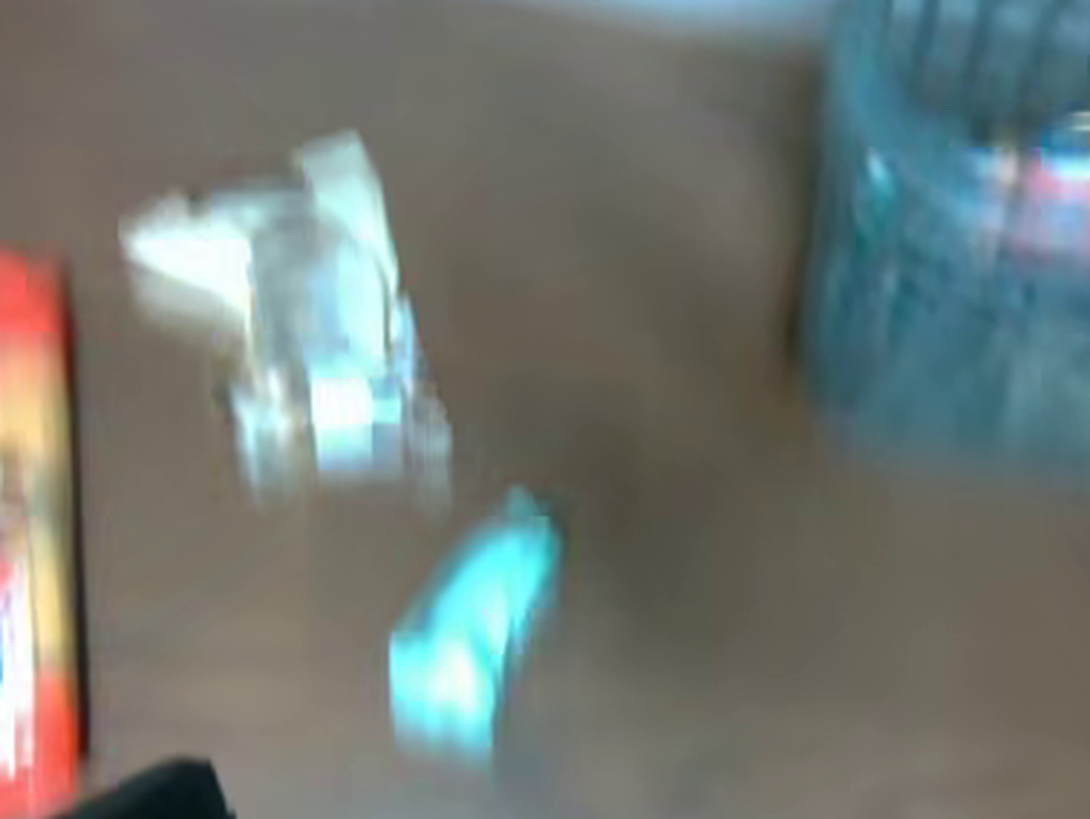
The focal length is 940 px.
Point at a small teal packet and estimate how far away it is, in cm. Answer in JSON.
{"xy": [462, 635], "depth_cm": 49.1}
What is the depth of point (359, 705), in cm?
50.8
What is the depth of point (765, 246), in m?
0.66
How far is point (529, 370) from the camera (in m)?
0.60
